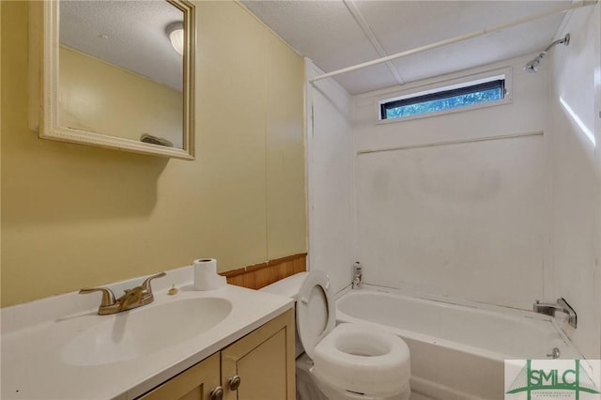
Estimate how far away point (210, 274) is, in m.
1.09
